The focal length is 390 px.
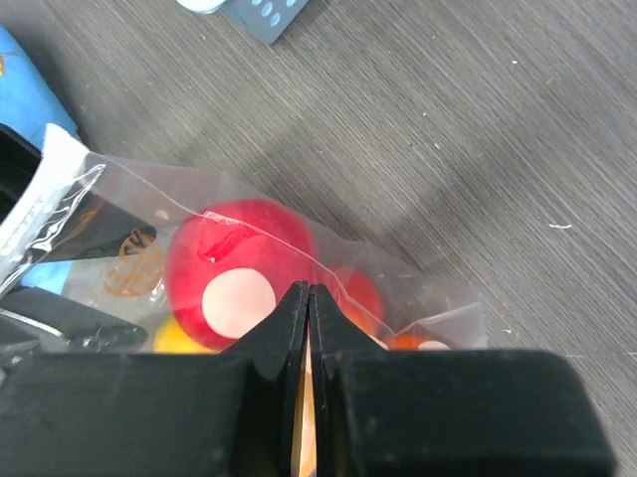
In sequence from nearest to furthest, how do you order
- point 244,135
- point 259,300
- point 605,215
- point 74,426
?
point 74,426
point 259,300
point 605,215
point 244,135

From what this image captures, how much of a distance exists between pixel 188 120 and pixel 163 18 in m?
0.075

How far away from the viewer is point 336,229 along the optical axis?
26.8 centimetres

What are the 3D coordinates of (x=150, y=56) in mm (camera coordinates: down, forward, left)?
(-138, 286, 120)

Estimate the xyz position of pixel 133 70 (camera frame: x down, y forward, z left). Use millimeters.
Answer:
(-130, 290, 134)

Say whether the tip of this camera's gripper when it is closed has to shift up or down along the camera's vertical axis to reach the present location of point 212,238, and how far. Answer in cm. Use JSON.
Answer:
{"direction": "up", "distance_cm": 2.0}

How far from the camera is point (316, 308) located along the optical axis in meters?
0.112

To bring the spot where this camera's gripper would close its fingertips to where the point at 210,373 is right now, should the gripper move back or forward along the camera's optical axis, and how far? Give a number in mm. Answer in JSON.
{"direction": "back", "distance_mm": 115}

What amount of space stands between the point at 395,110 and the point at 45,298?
0.236 metres

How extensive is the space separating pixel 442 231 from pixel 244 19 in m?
0.172

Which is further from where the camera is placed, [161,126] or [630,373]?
[161,126]

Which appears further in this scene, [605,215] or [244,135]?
[244,135]

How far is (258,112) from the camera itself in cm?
27.2

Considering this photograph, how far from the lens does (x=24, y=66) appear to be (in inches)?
10.91

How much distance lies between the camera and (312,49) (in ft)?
0.843

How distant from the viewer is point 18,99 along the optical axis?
276mm

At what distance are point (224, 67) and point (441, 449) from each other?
0.290m

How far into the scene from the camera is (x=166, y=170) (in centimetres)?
28.0

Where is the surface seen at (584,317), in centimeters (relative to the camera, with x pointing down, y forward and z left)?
(4.6, 23.8, -16.7)

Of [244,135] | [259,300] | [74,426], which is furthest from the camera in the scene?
[244,135]

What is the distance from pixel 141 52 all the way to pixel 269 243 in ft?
0.693

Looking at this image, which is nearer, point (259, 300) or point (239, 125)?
point (259, 300)

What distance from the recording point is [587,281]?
23.5cm

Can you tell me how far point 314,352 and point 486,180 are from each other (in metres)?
0.200

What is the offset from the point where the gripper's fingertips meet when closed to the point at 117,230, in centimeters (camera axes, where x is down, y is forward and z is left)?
(-2.3, 2.0, 8.3)

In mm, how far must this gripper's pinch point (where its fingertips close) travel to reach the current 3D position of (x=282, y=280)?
24

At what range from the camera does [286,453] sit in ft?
0.220
